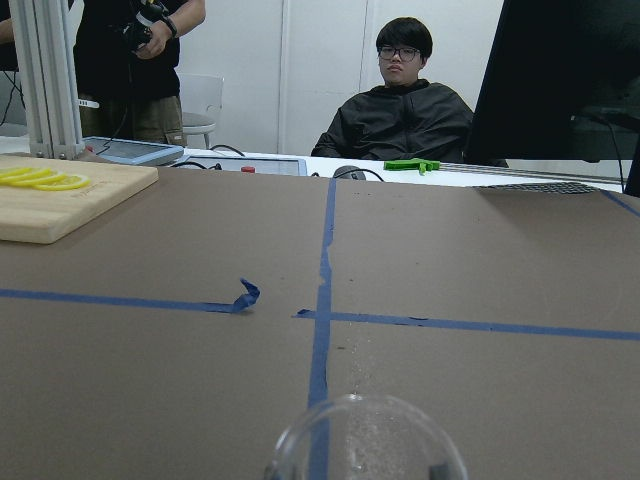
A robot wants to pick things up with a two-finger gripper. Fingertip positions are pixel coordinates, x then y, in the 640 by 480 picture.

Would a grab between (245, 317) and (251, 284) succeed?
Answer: Yes

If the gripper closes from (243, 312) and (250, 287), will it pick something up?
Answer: Yes

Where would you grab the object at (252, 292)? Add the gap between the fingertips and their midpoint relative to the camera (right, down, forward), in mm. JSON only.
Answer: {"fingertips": [[230, 282], [268, 317]], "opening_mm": 58, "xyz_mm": [-51, 43, 324]}

